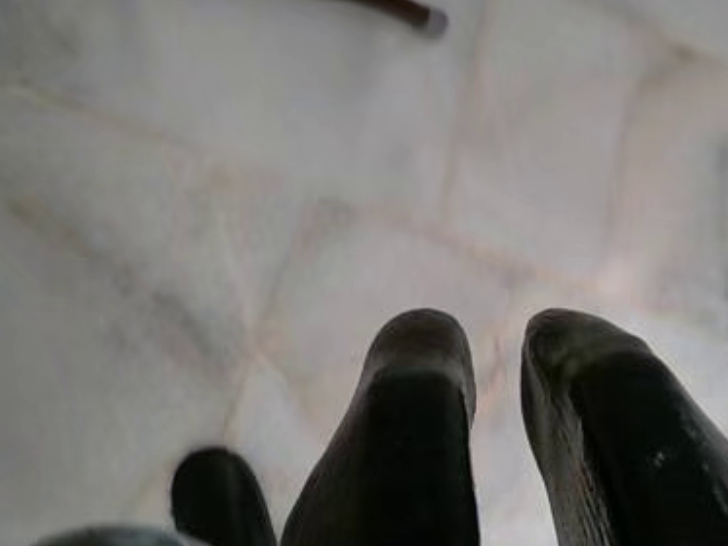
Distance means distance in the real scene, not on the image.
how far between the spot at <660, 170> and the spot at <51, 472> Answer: 55.9 centimetres
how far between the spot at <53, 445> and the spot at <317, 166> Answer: 30.2 centimetres
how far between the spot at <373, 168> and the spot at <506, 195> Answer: 11.5 centimetres
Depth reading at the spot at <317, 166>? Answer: 66.4 centimetres
